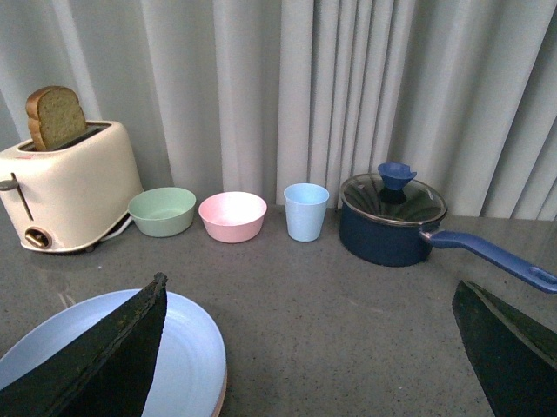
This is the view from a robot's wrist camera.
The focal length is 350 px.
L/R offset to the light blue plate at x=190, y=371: 10.2 centimeters to the left
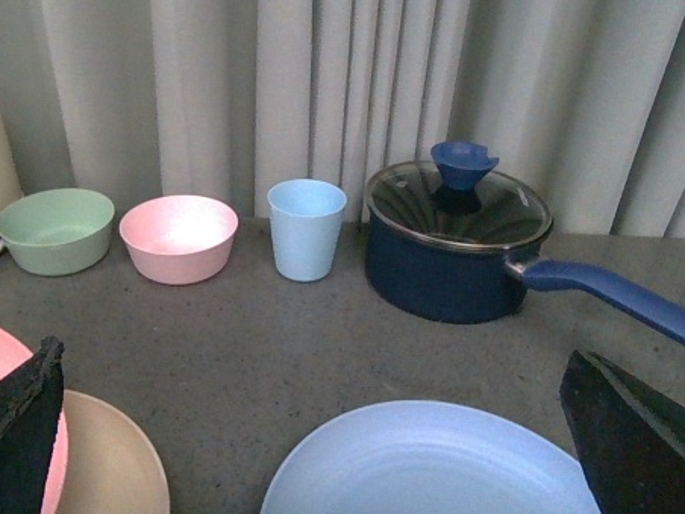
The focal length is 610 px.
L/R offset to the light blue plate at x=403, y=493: 8.5 centimeters to the right
